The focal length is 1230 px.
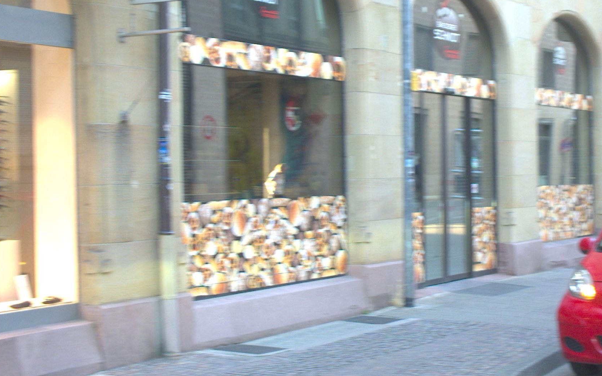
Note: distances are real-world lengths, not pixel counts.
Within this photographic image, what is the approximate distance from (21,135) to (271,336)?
8.97 ft

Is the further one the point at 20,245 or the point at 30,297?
the point at 20,245

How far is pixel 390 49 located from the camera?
12.7m

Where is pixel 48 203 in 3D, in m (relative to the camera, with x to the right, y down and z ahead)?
(-1.91, 0.12, 9.31)

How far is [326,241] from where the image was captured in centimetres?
1201

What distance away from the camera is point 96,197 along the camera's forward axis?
9.04m

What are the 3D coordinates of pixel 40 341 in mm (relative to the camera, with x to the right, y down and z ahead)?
(-1773, 1037, 8404)

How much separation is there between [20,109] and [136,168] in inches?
52.8

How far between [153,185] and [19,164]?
50.4 inches

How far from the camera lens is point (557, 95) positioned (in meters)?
17.7

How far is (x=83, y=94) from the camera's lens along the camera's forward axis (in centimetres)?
906

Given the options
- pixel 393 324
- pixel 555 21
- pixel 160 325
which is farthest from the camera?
pixel 555 21

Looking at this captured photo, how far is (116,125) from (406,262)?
16.0 feet

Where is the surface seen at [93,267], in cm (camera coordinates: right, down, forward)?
(-152, 58, 904)

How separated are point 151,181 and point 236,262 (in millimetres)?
1607

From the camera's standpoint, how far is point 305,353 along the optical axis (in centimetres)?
1021

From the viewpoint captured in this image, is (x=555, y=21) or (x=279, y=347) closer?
(x=279, y=347)

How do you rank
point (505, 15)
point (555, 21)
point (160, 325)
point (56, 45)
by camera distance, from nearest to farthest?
point (56, 45)
point (160, 325)
point (505, 15)
point (555, 21)

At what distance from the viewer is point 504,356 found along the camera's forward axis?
32.6 feet

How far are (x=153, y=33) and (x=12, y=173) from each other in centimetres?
171

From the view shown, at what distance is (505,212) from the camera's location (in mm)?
16070

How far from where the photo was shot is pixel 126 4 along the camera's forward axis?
29.9 feet

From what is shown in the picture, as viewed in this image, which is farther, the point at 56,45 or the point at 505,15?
the point at 505,15
